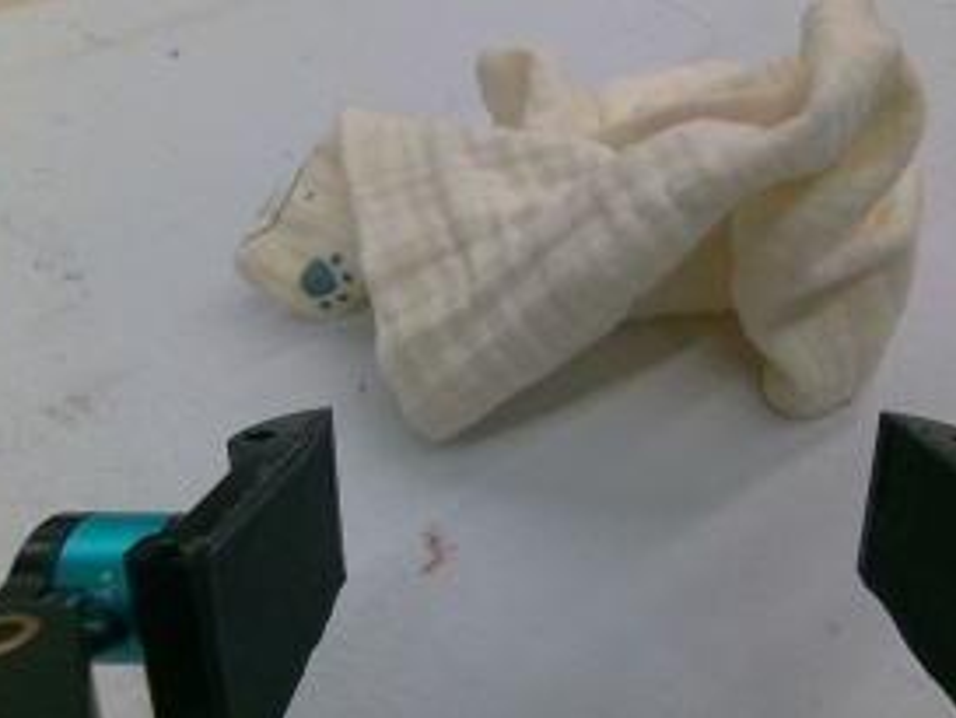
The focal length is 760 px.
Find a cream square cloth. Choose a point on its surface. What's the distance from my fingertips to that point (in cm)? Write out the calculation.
Where the fingertips would meet: at (593, 470), depth ≈ 11.4 cm
Cream square cloth: at (705, 187), depth ≈ 14.3 cm
Ahead = object depth - fingertip depth = 14.3 - 11.4 = 2.9 cm
Right of the fingertips ≈ 2.4 cm
Down from the fingertips ≈ -5.1 cm
Straight-line distance = √(ahead² + right² + down²) = √(2.9² + 2.4² + (-5.1)²) = 6.3 cm
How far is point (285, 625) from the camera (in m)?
0.083
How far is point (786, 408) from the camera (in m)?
0.194
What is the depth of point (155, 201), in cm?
25.6
